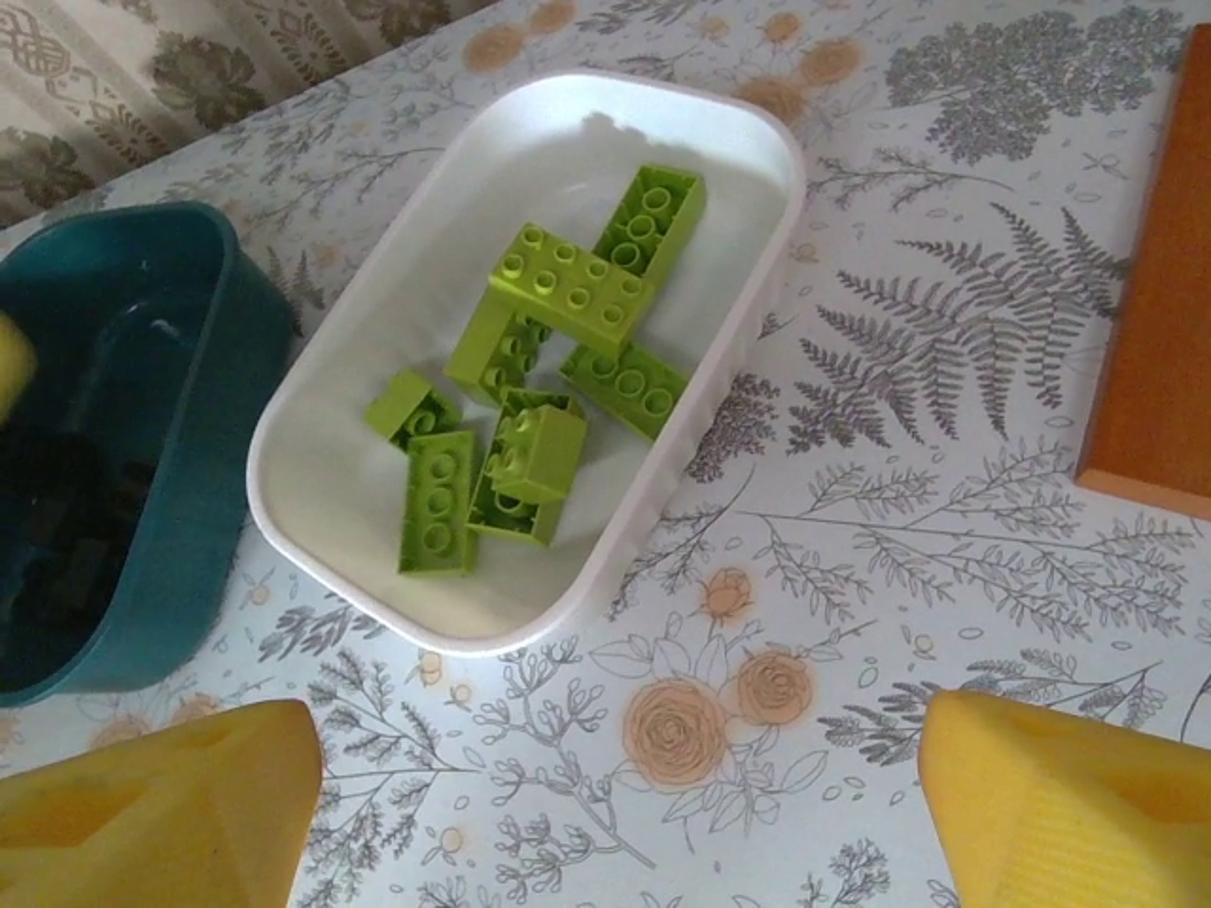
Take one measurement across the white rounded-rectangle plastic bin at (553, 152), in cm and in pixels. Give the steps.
Actual size ≈ 24.4 cm
Edge pixels: (375, 615), (677, 87)
Size in pixels = √((677 - 375)² + (615 - 87)²) = 608 px
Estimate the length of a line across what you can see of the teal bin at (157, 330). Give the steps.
Actual size ≈ 23.9 cm
Edge pixels: (145, 207), (145, 685)
Size in pixels = 685 - 207 = 478 px
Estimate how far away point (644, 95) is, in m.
0.319
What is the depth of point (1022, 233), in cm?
31.5
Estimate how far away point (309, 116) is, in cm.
47.4
